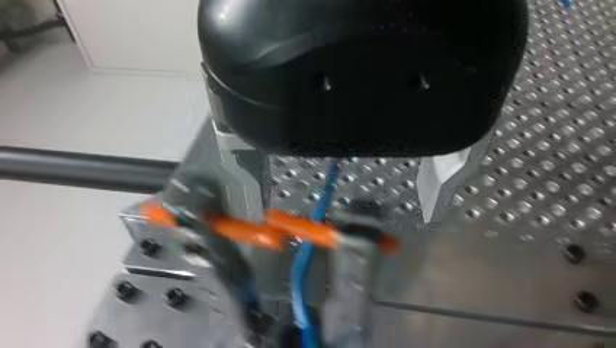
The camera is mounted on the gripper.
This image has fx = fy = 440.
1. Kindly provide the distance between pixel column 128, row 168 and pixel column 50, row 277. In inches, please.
approx 35.6 inches
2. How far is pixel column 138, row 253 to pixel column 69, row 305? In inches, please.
36.2 inches
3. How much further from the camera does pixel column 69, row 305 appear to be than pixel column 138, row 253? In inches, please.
29.9 inches farther.
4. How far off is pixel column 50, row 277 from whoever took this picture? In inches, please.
Close to 42.5 inches.
